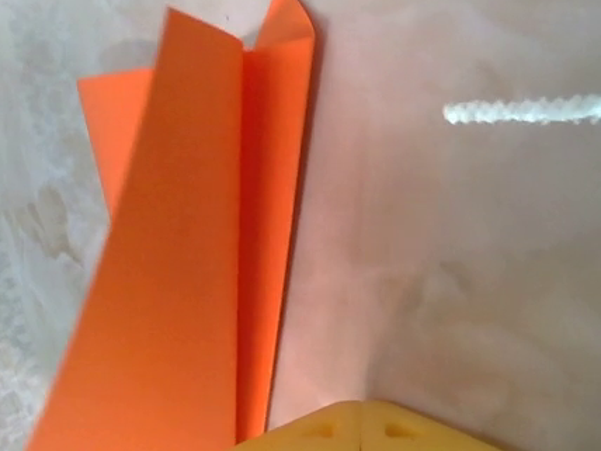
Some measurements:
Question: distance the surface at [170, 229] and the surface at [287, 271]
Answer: It comes to 21 mm.

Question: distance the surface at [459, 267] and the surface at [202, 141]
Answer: It comes to 45 mm.

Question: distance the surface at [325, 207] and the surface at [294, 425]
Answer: It comes to 33 mm.

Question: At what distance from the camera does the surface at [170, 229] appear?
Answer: Around 92 mm.

